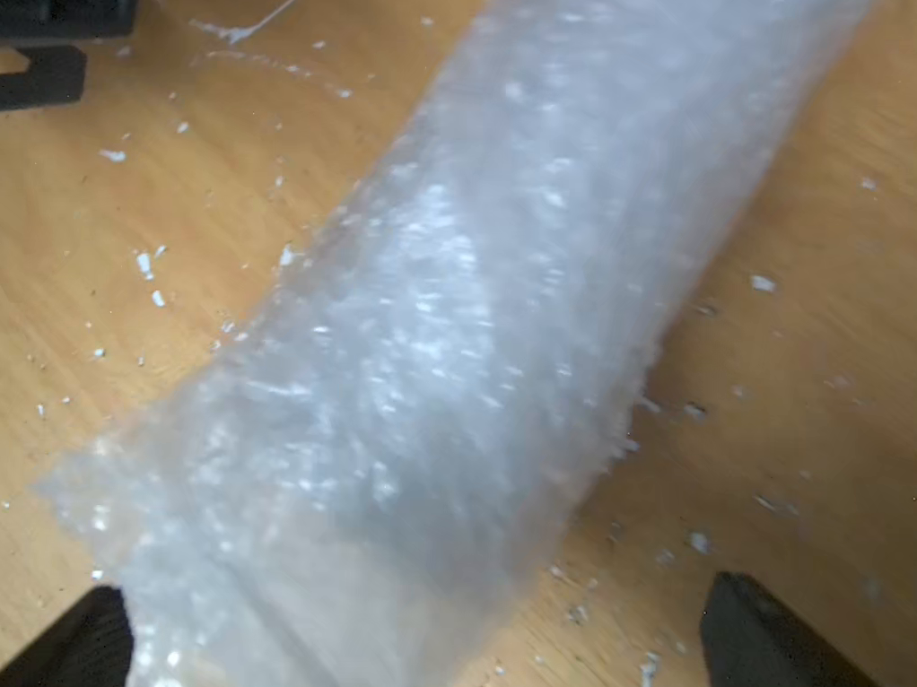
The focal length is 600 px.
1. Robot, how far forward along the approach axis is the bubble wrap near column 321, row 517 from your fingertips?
approximately 3.1 centimetres
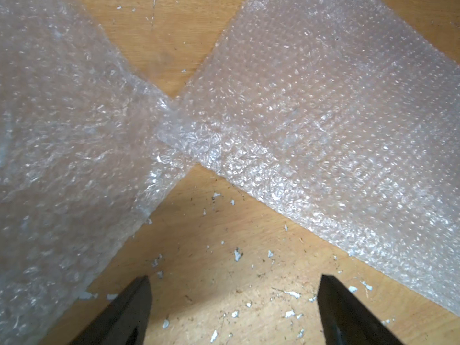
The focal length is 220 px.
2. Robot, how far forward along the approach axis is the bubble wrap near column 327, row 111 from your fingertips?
approximately 16.1 centimetres
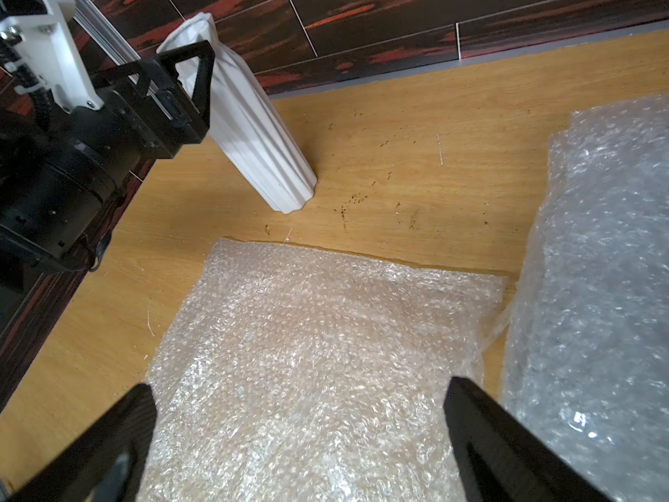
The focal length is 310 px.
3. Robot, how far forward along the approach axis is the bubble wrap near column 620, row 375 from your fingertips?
approximately 4.7 centimetres
